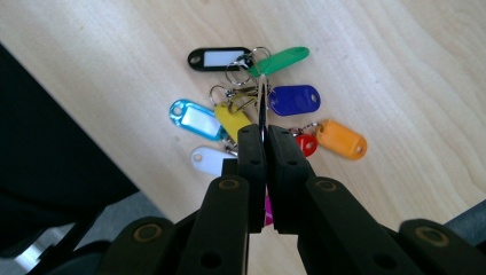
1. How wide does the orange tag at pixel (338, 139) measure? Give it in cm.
Approximately 2.0 centimetres.
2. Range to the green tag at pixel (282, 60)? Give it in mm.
Approximately 179 millimetres.
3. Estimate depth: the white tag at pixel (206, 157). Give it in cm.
That's 20.3 centimetres.
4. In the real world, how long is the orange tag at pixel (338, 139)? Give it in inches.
Best guess, 1.7 inches.
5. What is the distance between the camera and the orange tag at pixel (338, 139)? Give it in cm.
The depth is 19.1 centimetres.
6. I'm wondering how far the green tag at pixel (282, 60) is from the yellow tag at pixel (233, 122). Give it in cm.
Best guess: 5.7 centimetres.
